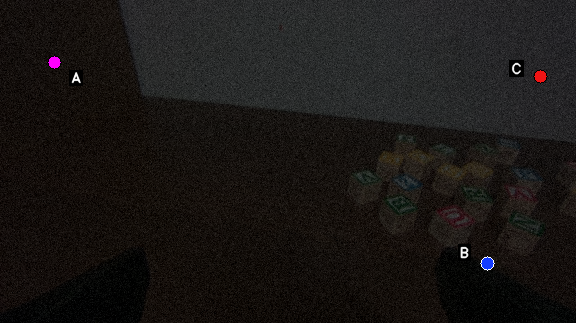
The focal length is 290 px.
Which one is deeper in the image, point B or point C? point C
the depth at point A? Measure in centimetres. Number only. 50.1
